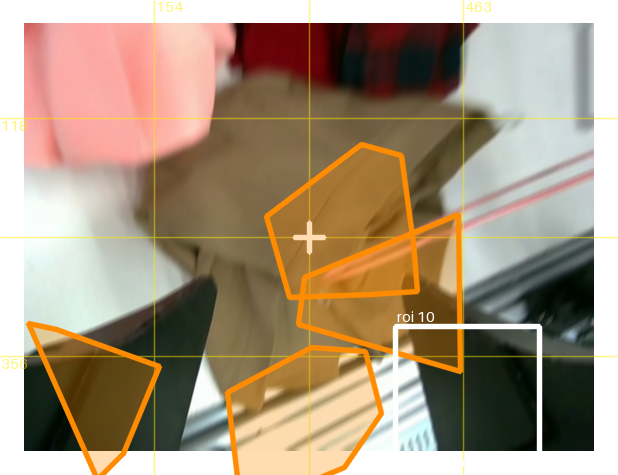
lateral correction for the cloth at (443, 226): 6.2 inches to the right
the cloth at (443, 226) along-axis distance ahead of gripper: 7.6 inches
